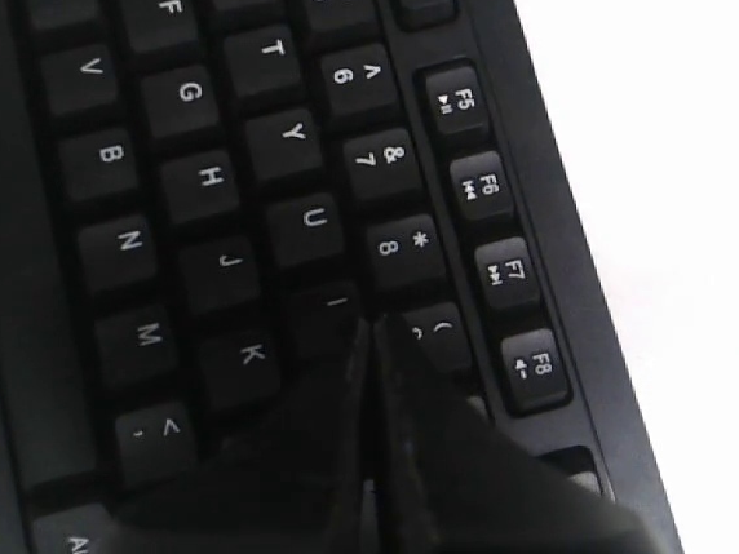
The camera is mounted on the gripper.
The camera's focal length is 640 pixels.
<question>How far does the keyboard at pixel (184, 103) sit from the gripper fingertips?</question>
<answer>roughly 7.1 cm</answer>
